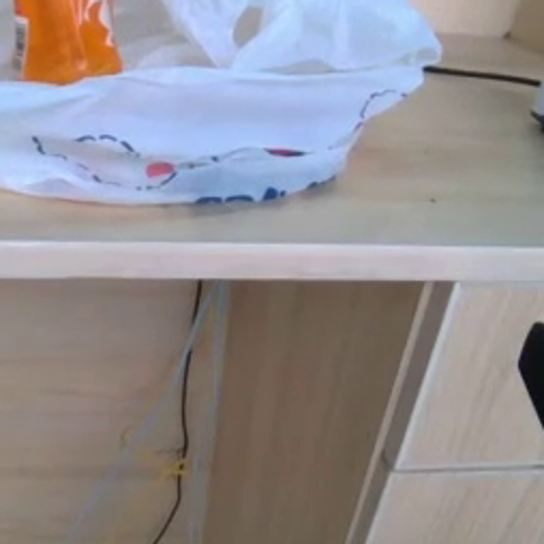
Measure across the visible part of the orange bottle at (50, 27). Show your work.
True size ≈ 5.6 cm
Endpoints: (17, 29), (111, 26)
Apparent size = sqrt((111 - 17)^2 + (29 - 26)^2) = 94 px
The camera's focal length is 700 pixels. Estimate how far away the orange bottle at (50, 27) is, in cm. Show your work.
Distance from the camera = focal length * true size / apparent size = 700 * 5.6 / 94 = 41.7 cm
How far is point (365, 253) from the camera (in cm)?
32.8
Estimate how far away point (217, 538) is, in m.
0.957
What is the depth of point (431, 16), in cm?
72.2
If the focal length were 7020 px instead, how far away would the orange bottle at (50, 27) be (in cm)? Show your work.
Distance from the camera = focal length * true size / apparent size = 7020 * 5.6 / 94 = 418.2 cm
